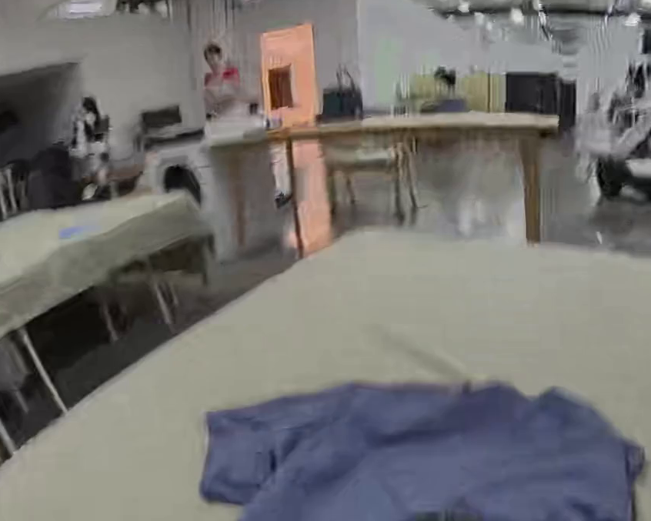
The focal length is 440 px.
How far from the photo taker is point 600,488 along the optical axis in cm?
31.7

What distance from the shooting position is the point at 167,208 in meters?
1.75

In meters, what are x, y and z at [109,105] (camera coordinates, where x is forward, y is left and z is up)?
(6.254, 3.456, 2.451)

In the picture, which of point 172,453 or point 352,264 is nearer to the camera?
point 172,453

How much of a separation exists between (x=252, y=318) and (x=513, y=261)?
599 millimetres

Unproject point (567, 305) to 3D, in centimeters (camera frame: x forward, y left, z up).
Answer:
(71.0, -43.9, -7.6)

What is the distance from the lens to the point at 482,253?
102.6cm

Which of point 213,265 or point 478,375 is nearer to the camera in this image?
point 478,375

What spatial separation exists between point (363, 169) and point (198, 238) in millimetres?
1534

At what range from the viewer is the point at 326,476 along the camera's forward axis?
425mm

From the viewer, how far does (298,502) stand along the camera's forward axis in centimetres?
39.6

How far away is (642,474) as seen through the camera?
0.33 meters

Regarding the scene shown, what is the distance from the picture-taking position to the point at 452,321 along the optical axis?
0.72m

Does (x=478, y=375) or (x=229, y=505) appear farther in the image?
(x=478, y=375)

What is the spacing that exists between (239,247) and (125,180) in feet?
5.32

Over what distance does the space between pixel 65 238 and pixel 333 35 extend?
6304 millimetres

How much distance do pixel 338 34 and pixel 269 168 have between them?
16.069 ft

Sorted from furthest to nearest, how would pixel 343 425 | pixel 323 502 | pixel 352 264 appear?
1. pixel 352 264
2. pixel 343 425
3. pixel 323 502

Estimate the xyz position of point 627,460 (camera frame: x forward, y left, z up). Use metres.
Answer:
(0.342, -0.307, -0.206)

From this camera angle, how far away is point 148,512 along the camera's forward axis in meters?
0.43

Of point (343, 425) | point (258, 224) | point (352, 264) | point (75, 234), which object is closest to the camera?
point (343, 425)

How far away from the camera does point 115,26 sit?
6.15 m

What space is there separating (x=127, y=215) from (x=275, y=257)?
1.10 meters
